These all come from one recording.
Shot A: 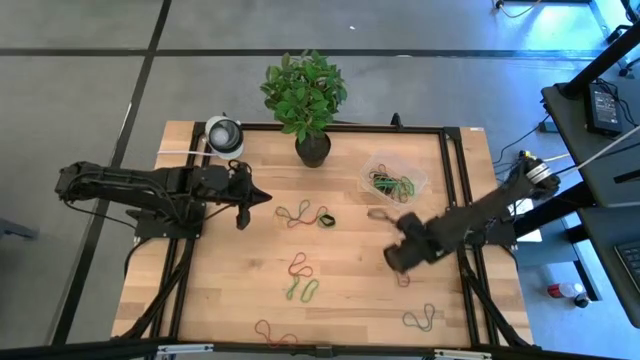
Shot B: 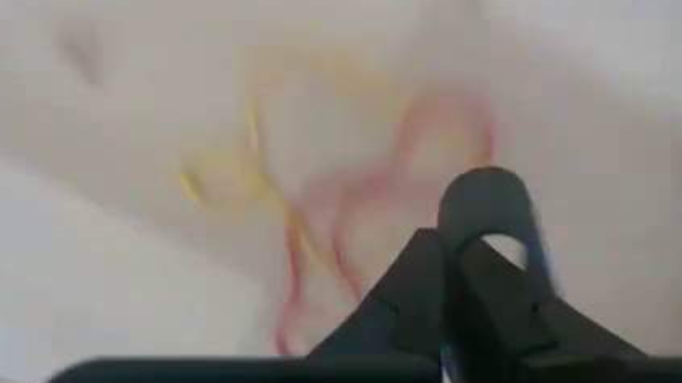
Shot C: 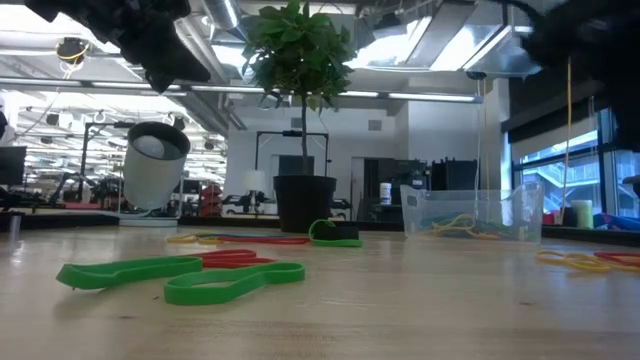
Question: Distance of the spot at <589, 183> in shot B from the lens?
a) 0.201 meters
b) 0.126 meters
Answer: a) 0.201 meters

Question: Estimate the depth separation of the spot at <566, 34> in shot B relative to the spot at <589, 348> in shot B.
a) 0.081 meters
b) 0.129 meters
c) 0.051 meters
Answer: b) 0.129 meters

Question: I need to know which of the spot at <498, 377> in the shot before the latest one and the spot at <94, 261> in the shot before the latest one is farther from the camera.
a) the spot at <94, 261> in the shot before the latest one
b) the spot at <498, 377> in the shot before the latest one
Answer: a) the spot at <94, 261> in the shot before the latest one

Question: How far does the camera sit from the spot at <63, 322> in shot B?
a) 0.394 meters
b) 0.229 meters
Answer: b) 0.229 meters

